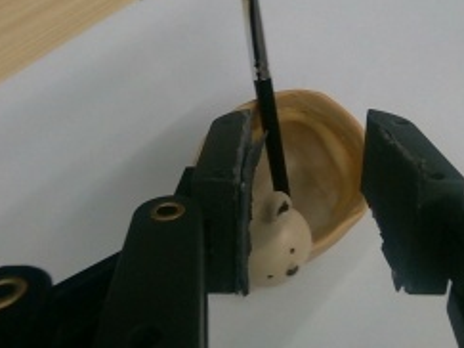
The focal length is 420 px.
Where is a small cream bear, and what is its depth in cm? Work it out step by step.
Position in the image: (279, 228)
Opposite edges: (279, 281), (283, 193)
Span in the image = √((283 − 279)² + (281 − 193)²) = 88 px
Actual span ≈ 2.8 cm
Depth = focal length × actual span ÷ span in the image = 420 × 2.8 ÷ 88 = 13.4 cm
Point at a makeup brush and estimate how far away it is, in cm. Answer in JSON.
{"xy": [262, 83], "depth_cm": 16.5}
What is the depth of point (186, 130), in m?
0.247
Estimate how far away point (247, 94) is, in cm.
26.3
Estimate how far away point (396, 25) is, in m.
0.306
